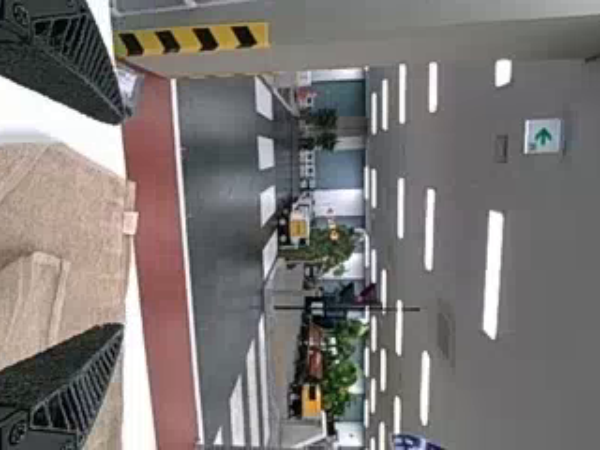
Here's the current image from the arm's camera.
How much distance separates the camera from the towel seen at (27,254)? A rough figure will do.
about 0.3m
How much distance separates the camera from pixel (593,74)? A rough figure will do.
about 2.5m
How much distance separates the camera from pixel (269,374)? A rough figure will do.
about 6.9m
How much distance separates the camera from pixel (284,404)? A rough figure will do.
about 8.9m
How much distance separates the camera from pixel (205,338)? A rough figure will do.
about 3.5m
